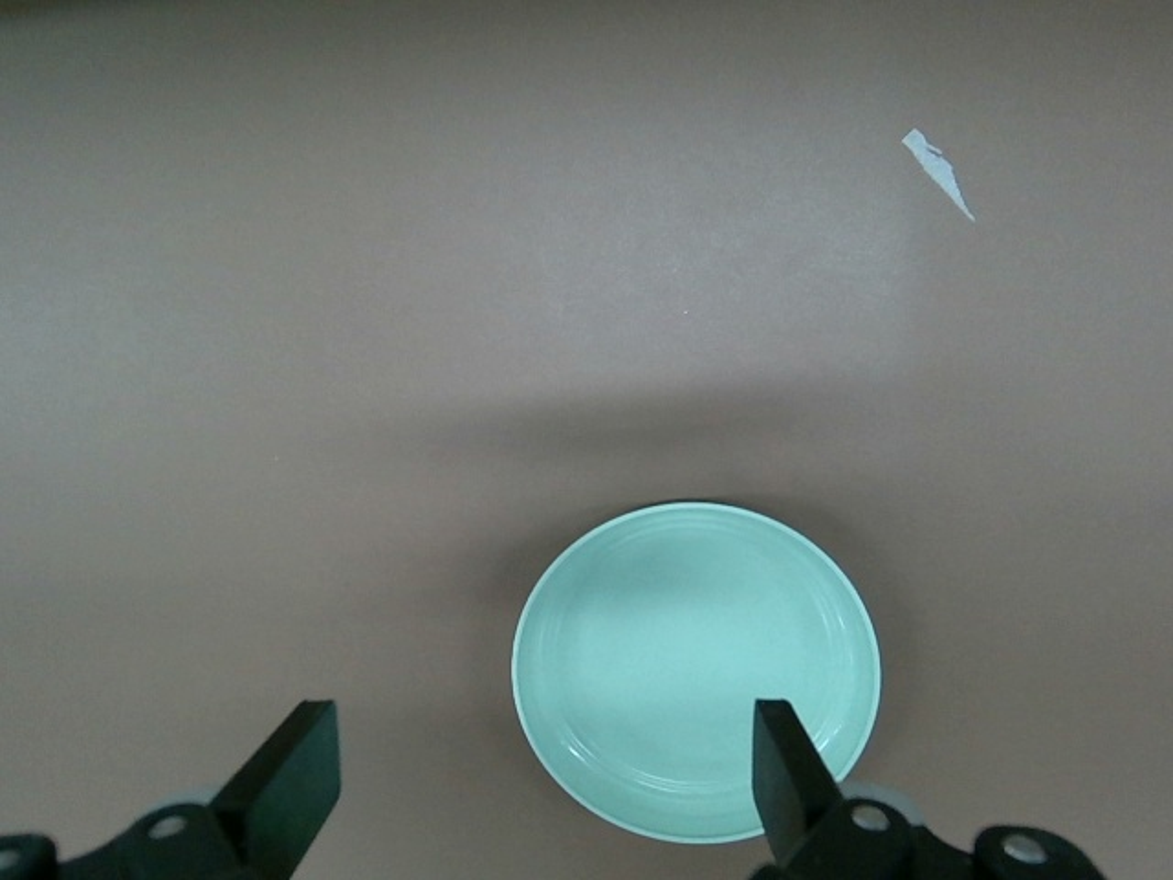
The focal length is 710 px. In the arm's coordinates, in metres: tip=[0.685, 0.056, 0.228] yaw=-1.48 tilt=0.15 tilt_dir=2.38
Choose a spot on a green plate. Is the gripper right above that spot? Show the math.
Green plate: pixel (682, 613)
Spot straight below the gripper: (621, 481)
Offset right in the image ≈ 0.034 m
Offset up in the image ≈ -0.075 m
Image right, in the arm's axes = (cos(yaw), sin(yaw)) = (cos(-1.48), sin(-1.48)) = (0.091, -0.996)
Image up, in the arm's axes = (-sin(yaw), cos(yaw)) = (0.996, 0.091)
Move = offset right × image right + offset up × image up = 0.034 × (0.091, -0.996) + (-0.075) × (0.996, 0.091) = (-0.072, -0.041) m
Target = tip + move = (0.685, 0.056) + (-0.072, -0.041) = (0.613, 0.015) m
Length of the move = √((-0.072)² + (-0.041)²) = 0.083 m
Lined up (within 0.02 m)? 0.083 ≥ 0.02, so no
